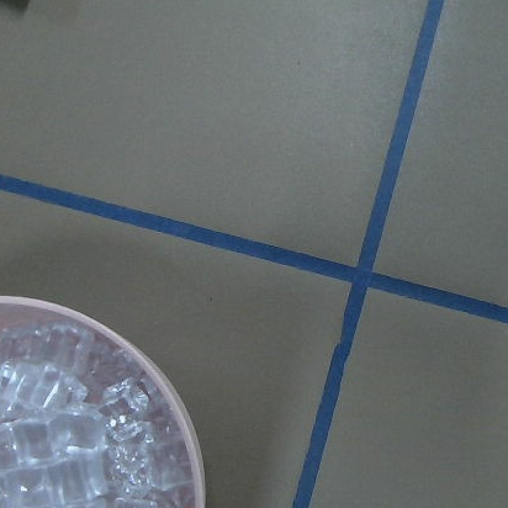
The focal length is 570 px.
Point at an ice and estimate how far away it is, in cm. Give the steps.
Position in the image: (77, 429)
Edge pixels: (49, 430), (104, 430)
Apparent size = 104 - 49 = 55 px
Physical size ≈ 2.8 cm
Depth = focal length × physical size / apparent size = 570 × 2.8 / 55 = 29.0 cm
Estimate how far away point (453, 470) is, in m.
0.354
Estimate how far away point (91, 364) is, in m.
0.311
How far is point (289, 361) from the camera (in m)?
0.361
